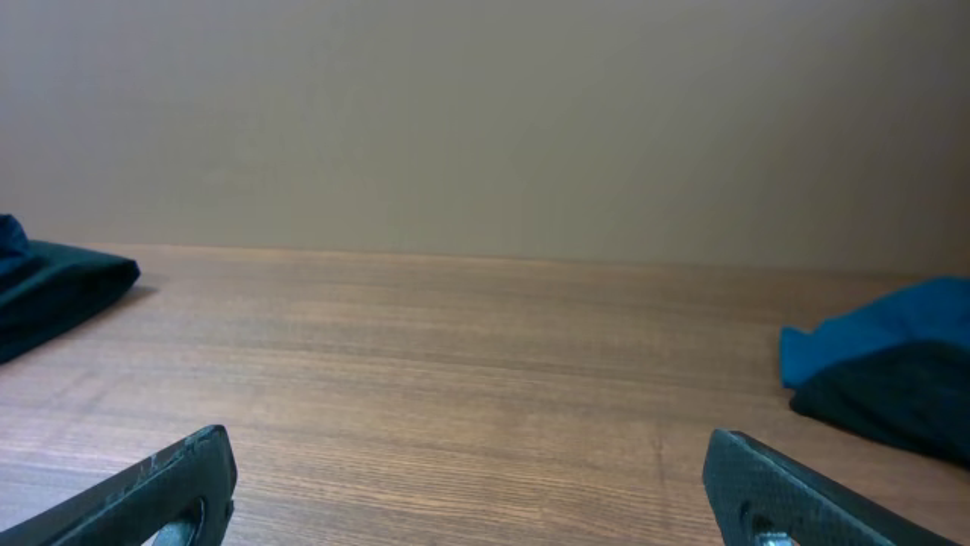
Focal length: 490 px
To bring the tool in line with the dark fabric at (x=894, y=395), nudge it right.
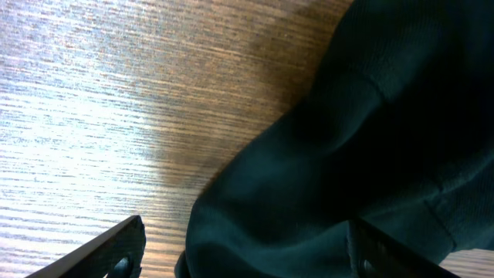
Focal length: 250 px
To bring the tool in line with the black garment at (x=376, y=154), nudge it right.
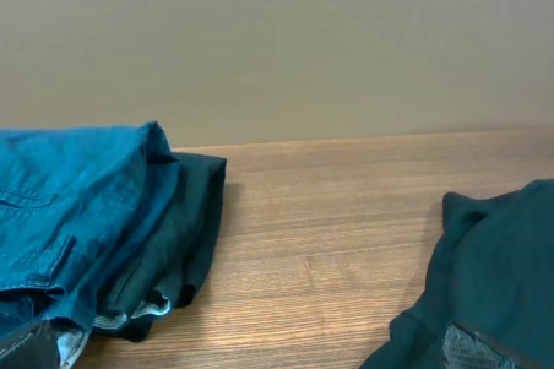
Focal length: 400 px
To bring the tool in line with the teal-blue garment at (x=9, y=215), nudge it left.
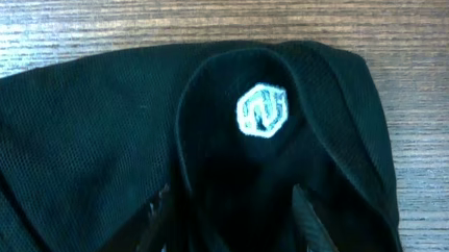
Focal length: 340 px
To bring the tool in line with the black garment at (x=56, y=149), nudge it left.
